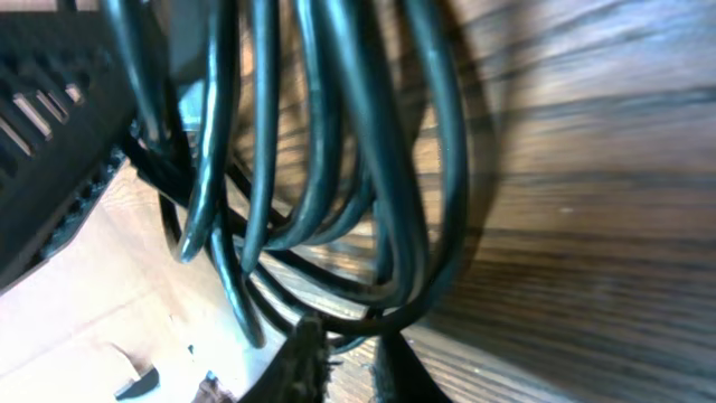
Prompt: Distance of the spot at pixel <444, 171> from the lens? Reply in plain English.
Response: The depth of the spot at pixel <444, 171> is 6.4 cm.

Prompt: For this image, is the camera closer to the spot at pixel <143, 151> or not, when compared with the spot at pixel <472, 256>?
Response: No.

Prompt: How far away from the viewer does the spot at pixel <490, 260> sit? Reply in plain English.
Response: The spot at pixel <490, 260> is at a depth of 6.8 cm.

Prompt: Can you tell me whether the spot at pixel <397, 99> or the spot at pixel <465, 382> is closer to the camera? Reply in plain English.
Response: From the camera's viewpoint, the closer of the spot at pixel <397, 99> and the spot at pixel <465, 382> is the spot at pixel <397, 99>.

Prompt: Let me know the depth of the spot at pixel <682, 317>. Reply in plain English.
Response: The range from the camera to the spot at pixel <682, 317> is 4.8 cm.

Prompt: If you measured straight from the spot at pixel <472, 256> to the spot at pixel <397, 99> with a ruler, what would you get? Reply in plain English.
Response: The distance separating the spot at pixel <472, 256> and the spot at pixel <397, 99> is roughly 3.4 cm.

